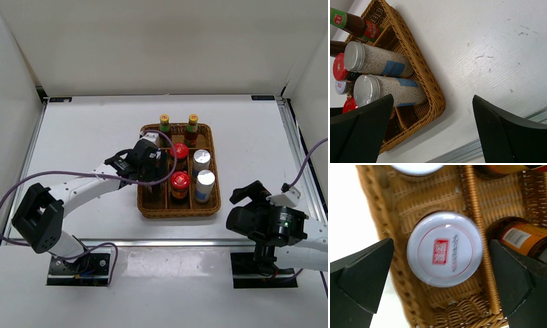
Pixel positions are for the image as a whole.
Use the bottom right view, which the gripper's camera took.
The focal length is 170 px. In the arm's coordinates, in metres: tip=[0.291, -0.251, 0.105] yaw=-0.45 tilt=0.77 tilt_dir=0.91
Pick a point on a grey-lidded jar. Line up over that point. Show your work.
Grey-lidded jar: at (445, 249)
Going straight down, the gripper lands at: (440, 242)
Gap right in the image ≈ 0.002 m
Gap up in the image ≈ -0.001 m
Image right, in the arm's axes = (cos(yaw), sin(yaw)) = (cos(-0.45), sin(-0.45)) = (0.900, -0.435)
Image up, in the arm's axes = (-sin(yaw), cos(yaw)) = (0.435, 0.900)
Move = gap right × image right + gap up × image up = 0.002 × (0.900, -0.435) + (-0.001) × (0.435, 0.900) = (0.001, -0.002) m
Target = tip + move = (0.291, -0.251) + (0.001, -0.002) = (0.292, -0.253) m
Distance to move = √(0.001² + (-0.002)²) = 0.002 m
Lined up before the move (within 0.02 m)? 0.002 < 0.02, so yes
